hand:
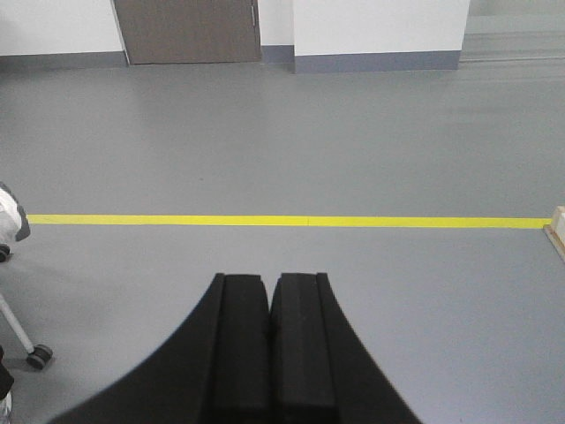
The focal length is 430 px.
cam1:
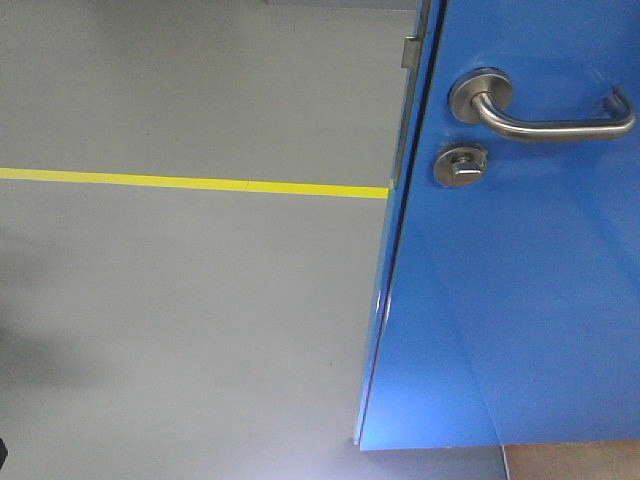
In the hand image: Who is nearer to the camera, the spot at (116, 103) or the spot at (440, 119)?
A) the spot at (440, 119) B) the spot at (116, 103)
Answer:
A
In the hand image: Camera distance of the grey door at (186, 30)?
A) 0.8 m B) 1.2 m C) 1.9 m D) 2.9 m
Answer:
D
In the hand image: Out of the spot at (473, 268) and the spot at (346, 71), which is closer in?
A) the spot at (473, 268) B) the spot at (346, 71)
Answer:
A
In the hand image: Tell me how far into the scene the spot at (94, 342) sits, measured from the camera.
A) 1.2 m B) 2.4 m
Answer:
A
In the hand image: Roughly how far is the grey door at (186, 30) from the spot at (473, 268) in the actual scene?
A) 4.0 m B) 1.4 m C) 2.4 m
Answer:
C
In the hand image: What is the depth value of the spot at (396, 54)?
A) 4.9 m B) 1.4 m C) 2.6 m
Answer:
C
